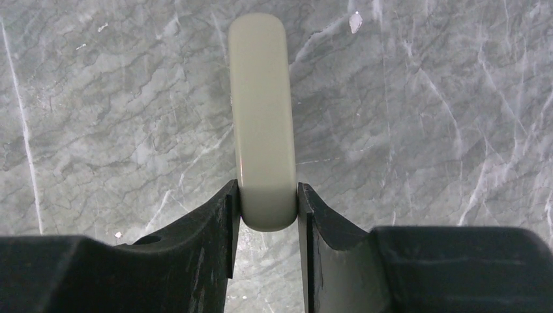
Prompt: camera to point (42,38) longer than camera to point (508,149)?
Response: no

Prompt: What's the distance from my viewpoint to point (287,90) (centimeters)? Roughly is fine. Number only.
Response: 13

Prompt: Checking: how far is point (211,44) from my camera right now (centimeters)? Roughly is fine. Number only.
Response: 17

Prompt: Tell me the distance from the viewpoint to point (34,138). (in centimeters) Roughly is fine. Number only.
Response: 17

Prompt: Straight-line distance, point (287,90) to point (85,33) (centimeters)? Roughly is fine. Number only.
Response: 13

Prompt: What's the depth of point (85,33) in this frame (centimeters)? Roughly is fine. Number only.
Response: 16

Prompt: Give me the range from the camera to point (99,139). (in centimeters) Roughly is fine. Number only.
Response: 17

